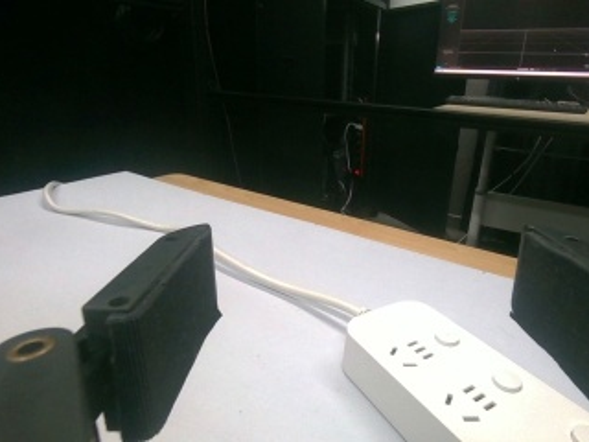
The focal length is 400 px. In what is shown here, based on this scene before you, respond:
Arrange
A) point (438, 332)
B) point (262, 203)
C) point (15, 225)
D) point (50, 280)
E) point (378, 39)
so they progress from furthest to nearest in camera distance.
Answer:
point (378, 39)
point (262, 203)
point (15, 225)
point (50, 280)
point (438, 332)

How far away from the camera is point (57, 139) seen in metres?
1.328

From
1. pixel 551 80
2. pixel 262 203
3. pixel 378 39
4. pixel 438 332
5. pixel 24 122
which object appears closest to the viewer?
pixel 438 332

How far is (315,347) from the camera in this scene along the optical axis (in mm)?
275

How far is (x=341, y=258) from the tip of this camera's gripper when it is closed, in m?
0.298

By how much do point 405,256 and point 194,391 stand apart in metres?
0.259

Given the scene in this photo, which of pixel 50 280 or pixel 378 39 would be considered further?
pixel 378 39

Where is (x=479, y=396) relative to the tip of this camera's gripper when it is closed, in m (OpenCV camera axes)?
(0.073, 0.079, 0.075)

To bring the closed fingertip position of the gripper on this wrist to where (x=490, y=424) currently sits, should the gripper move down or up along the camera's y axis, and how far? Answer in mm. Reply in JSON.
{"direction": "down", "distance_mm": 83}

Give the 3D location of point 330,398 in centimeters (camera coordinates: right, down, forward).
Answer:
(2.1, 10.4, 23.2)

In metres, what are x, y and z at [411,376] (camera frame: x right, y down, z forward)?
(0.060, 0.080, 0.201)

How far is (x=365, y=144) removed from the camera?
2253 millimetres

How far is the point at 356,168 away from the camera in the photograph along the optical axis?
7.318 ft

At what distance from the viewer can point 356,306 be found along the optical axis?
0.294m

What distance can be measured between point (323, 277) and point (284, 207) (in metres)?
0.248

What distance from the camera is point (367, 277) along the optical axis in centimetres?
37.1

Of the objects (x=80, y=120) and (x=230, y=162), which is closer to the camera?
(x=80, y=120)

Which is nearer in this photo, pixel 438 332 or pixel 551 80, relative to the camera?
pixel 438 332

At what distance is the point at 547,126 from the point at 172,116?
1.314m

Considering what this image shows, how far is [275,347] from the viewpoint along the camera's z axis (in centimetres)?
27.5

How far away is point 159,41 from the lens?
1.515 m

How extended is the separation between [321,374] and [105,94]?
1442 mm

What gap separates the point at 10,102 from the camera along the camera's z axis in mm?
1205

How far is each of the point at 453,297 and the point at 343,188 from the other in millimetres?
1822

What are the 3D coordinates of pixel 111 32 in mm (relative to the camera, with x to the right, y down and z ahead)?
(-615, -637, 1382)

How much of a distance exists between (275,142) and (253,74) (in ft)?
1.001

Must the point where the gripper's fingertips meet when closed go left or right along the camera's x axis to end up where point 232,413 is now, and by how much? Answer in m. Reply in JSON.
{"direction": "left", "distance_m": 0.050}
